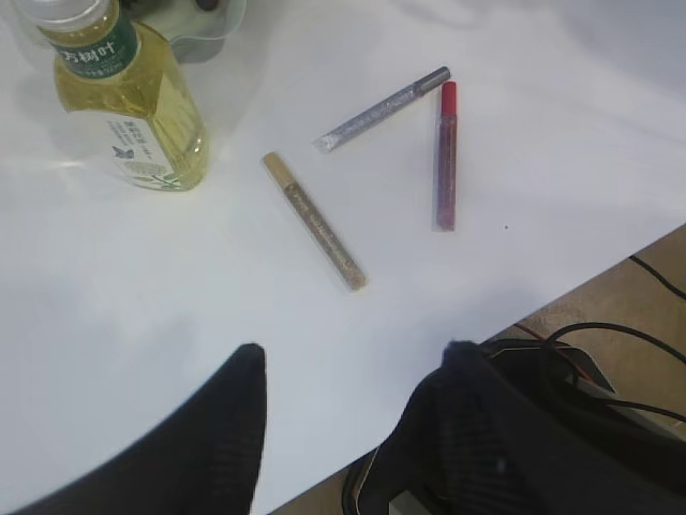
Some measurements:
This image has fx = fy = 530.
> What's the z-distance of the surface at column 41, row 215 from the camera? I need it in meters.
I'd estimate 0.408 m.
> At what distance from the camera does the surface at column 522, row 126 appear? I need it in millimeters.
Its depth is about 454 mm.
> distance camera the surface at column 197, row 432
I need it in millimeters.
I'd estimate 81 mm.
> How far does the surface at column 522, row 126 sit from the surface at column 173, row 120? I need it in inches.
My estimate is 11.3 in.
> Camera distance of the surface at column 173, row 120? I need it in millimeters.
It's 336 mm away.
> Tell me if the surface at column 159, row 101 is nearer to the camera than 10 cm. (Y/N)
N
